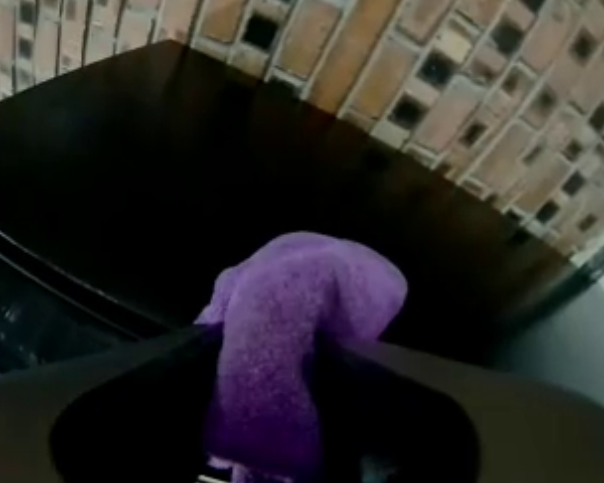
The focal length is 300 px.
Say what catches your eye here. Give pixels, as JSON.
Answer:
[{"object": "cloth", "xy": [289, 326]}]

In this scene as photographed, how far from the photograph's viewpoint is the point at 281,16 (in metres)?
0.321

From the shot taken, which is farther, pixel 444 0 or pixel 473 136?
pixel 473 136

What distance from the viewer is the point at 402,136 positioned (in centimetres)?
43.3

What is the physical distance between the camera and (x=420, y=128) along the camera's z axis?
422 millimetres

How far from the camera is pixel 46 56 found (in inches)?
13.82

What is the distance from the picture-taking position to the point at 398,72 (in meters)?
0.366

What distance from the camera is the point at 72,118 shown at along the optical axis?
17.3 cm

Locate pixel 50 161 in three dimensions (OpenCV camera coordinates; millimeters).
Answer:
(-163, -46, 150)

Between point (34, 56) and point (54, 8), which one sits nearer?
point (54, 8)

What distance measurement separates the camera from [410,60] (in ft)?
1.158

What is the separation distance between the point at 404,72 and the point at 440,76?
5.3 cm

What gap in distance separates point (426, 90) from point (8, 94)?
2.645 ft

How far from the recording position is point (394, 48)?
343 mm

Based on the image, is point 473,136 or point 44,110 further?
point 473,136

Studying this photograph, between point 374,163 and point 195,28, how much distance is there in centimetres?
31.5

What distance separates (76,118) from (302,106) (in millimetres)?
290

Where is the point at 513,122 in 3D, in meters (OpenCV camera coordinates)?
(0.336, -0.169, 0.399)
